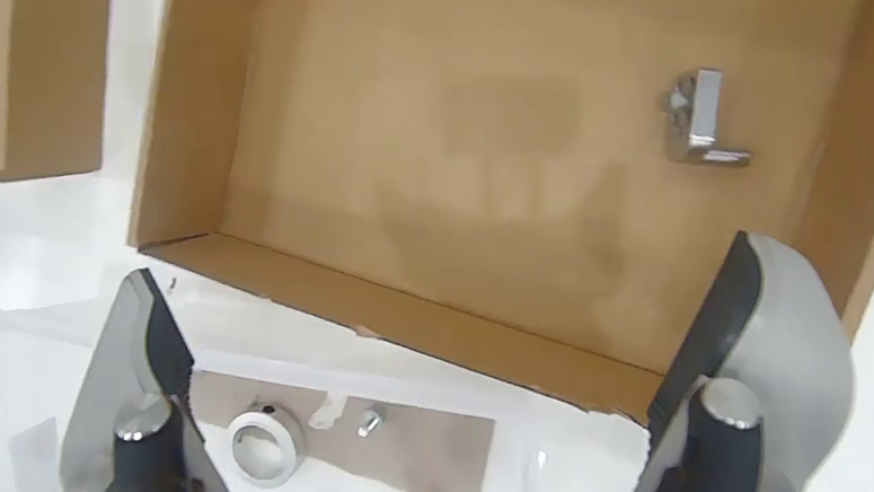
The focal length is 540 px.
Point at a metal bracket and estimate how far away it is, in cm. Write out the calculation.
Location: (703, 121)
Endpoints: (680, 75), (713, 165)
Size in pixels = √((713 - 680)² + (165 - 75)²) = 96 px
Actual size ≈ 4.5 cm
Depth = focal length · actual size / size in pixels = 540 · 4.5 / 96 = 25.3 cm
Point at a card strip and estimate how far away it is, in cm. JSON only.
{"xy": [432, 451], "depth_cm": 31.5}
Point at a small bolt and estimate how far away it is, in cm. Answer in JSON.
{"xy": [370, 419], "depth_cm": 32.1}
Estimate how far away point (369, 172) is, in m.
0.300
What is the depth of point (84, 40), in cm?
31.9
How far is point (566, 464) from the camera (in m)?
0.297
